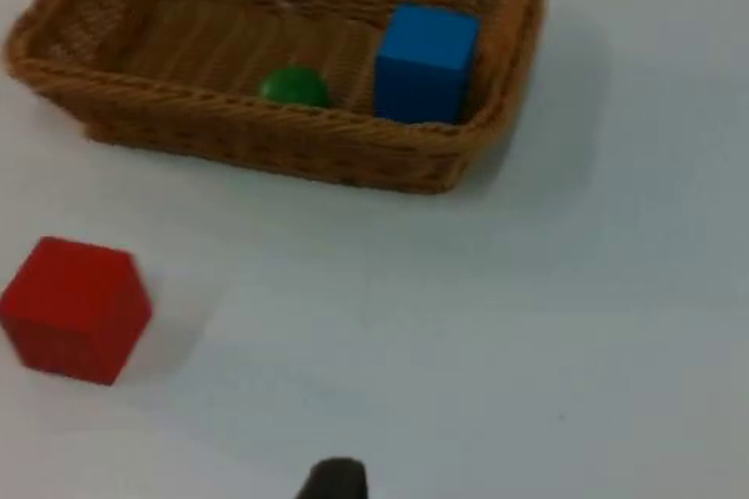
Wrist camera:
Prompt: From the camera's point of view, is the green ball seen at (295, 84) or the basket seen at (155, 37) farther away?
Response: The basket.

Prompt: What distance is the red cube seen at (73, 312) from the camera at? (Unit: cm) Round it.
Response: 43 cm.

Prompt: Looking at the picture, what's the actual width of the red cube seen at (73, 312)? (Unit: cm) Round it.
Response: 7 cm.

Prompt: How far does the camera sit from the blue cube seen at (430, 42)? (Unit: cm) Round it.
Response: 53 cm.

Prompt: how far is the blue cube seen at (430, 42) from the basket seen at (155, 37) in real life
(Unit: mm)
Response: 204 mm.

